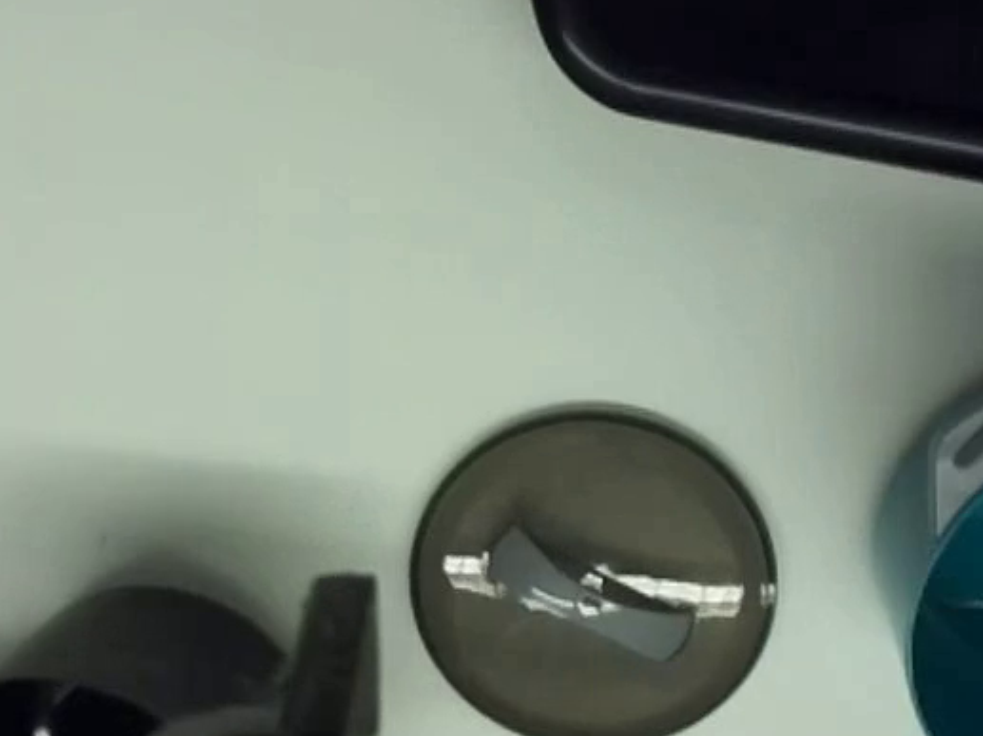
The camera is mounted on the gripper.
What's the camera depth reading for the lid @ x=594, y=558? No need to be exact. 43 centimetres
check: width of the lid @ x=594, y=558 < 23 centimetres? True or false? true
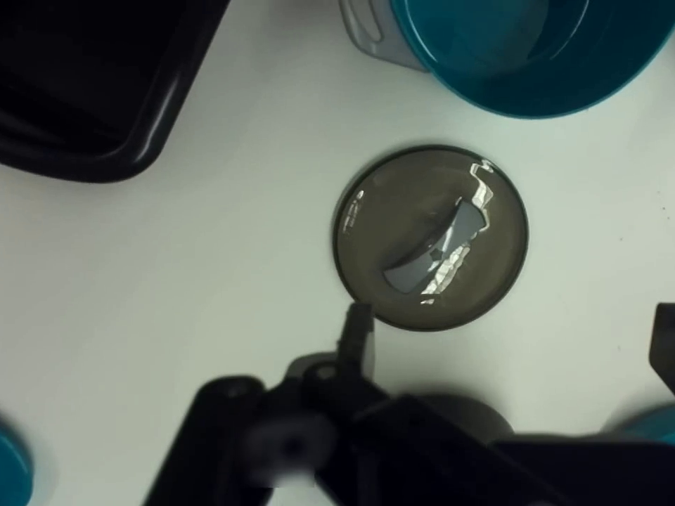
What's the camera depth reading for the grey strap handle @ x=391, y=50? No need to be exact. 18 centimetres
